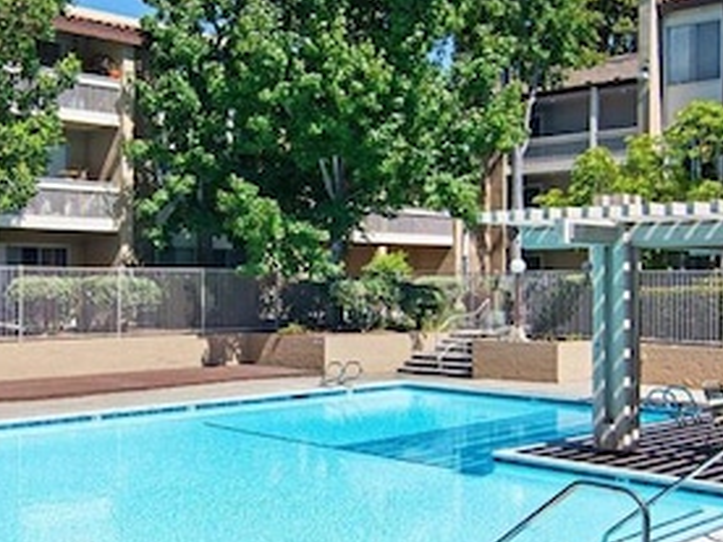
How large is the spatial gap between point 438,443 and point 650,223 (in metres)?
5.16

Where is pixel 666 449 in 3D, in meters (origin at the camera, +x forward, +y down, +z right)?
(15.12, 2.46, 4.17)

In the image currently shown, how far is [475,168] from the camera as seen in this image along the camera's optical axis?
27957 millimetres

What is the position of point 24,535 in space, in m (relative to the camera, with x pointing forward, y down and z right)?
(11.44, 2.92, -3.71)

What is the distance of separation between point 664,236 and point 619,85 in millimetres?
21822

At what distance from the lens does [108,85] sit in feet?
94.3

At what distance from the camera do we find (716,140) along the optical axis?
26961 mm

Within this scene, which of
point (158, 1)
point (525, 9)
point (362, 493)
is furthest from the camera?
point (525, 9)

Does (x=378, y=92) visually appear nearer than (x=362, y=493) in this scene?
No

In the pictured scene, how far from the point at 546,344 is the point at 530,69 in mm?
13073

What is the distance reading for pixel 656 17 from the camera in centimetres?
3062

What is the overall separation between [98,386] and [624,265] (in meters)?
11.5

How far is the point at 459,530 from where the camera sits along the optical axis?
12.1 m

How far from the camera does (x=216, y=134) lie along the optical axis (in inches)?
1036

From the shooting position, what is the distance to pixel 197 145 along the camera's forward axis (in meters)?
26.2

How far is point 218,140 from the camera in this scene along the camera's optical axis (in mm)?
26394

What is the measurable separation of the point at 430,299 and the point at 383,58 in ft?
22.6

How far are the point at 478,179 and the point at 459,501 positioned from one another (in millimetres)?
15874

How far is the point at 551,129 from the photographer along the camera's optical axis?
38.3 metres

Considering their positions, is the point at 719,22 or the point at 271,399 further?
the point at 719,22

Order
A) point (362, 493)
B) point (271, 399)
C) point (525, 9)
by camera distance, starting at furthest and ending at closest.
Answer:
point (525, 9), point (271, 399), point (362, 493)

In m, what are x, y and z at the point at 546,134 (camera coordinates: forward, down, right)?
(38.42, -4.80, 6.44)

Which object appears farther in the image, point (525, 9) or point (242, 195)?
point (525, 9)
